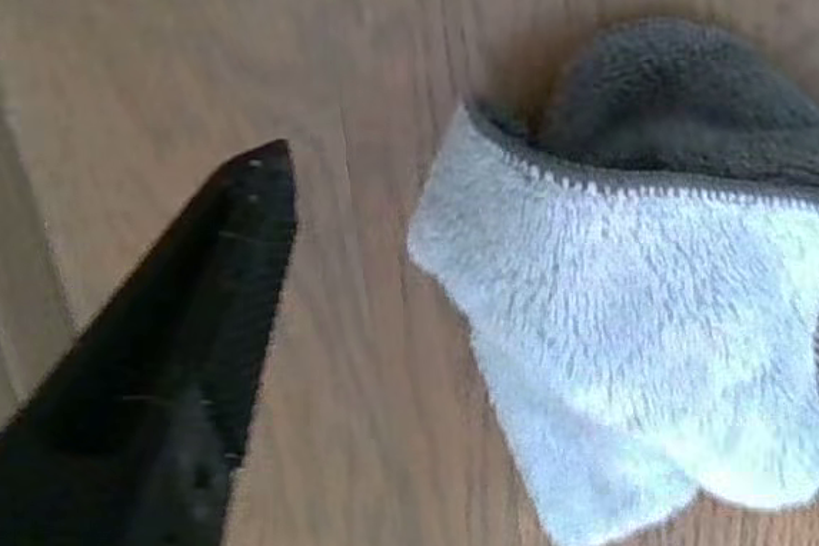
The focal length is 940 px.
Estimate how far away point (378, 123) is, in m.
0.272
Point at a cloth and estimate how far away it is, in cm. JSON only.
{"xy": [638, 242], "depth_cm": 20.3}
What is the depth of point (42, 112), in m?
0.288
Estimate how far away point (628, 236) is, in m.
0.202
